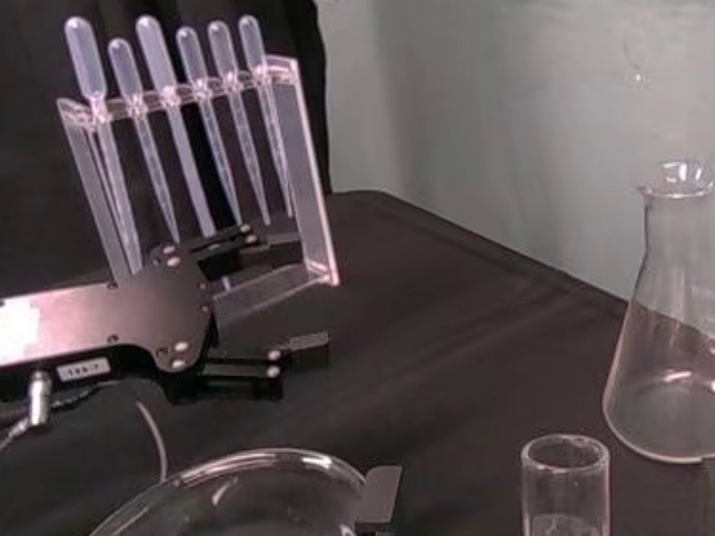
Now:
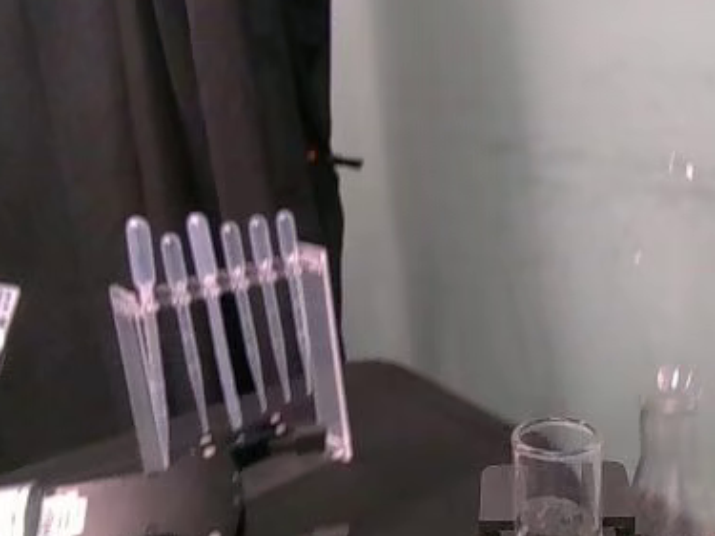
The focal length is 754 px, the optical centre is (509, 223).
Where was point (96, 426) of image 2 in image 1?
[84, 270]
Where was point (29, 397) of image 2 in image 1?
[11, 242]
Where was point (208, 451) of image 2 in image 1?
[172, 260]
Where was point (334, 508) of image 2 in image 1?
[322, 330]
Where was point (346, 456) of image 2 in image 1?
[333, 281]
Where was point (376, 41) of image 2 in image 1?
out of view
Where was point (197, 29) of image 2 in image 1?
out of view
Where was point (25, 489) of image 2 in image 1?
out of view
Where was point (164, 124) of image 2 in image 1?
out of view
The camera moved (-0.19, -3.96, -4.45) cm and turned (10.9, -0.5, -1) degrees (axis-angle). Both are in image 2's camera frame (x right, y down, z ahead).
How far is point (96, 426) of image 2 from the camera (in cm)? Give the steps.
Match in image 1: (84, 270)
Lens distortion: small
With the camera's turn undone = (84, 270) rotated by (-10.9, 0.5, 1) degrees = (78, 409)
Parallax in x = 78 − 96 = -18 px
Pixels from centre = 78 − 509 = -431 px
Depth = (focal length × move right − pixels from centre × move ahead) ÷ parallax = (754 × (-0.19) − (-431) × (-4.45)) ÷ (-18) = (-143.26 − 1917.95) ÷ (-18) = -2061.21 ÷ (-18) = 114.5 cm
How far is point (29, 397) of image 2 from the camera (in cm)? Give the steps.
Match in image 1: (11, 242)
Lens distortion: small
With the camera's turn undone = (11, 242) rotated by (-10.9, 0.5, 1) degrees = (8, 379)
Parallax in x = 8 − 29 = -21 px
Pixels from centre = 8 − 509 = -501 px
Depth = (focal length × move right − pixels from centre × move ahead) ÷ parallax = (754 × (-0.19) − (-501) × (-4.45)) ÷ (-21) = (-143.26 − 2229.45) ÷ (-21) = -2372.71 ÷ (-21) = 113.0 cm
